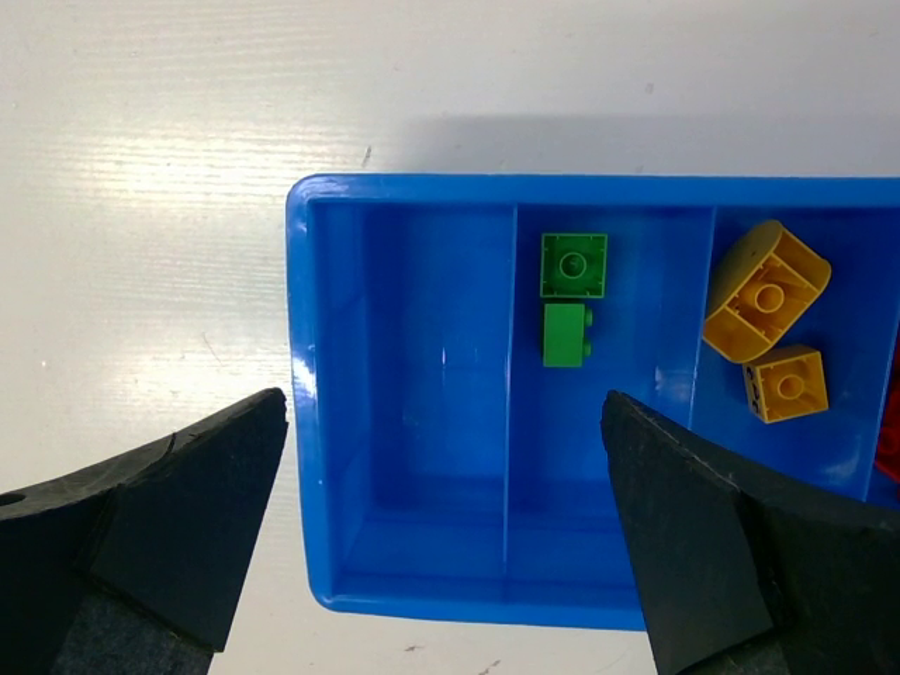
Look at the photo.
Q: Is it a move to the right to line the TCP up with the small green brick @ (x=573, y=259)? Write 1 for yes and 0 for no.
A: 1
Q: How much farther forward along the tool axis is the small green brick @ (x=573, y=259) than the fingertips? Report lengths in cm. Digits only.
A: 12.4
